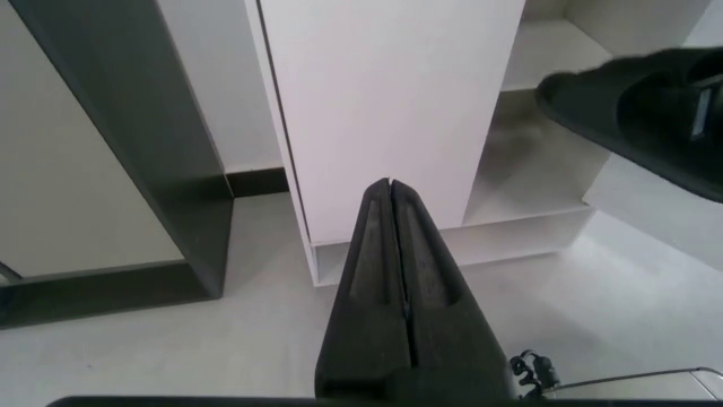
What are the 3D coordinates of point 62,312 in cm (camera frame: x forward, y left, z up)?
(60.6, 49.9, -17.3)

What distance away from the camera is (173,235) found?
50.3 cm

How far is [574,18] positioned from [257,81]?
0.527 metres

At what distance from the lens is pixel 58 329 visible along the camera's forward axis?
612mm

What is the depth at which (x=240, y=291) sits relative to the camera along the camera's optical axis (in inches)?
25.89

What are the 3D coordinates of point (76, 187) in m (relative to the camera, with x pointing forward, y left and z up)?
(0.411, 0.323, 0.025)

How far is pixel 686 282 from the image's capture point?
0.669 metres

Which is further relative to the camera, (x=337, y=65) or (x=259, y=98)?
(x=259, y=98)

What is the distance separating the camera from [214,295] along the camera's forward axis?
0.625m

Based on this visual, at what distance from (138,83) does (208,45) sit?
0.164 metres

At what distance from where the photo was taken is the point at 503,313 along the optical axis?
2.081ft

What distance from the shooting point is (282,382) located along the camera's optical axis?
0.554 meters

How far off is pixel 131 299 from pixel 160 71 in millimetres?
370

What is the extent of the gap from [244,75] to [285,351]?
0.459 metres

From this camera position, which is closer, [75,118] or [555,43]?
[75,118]

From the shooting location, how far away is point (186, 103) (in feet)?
1.958

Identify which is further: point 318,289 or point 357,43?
point 318,289

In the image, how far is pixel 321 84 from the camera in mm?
363

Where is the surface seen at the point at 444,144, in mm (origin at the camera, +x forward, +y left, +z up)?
(441, -100, 78)

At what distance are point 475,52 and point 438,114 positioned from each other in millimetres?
75

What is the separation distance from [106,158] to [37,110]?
2.78 inches
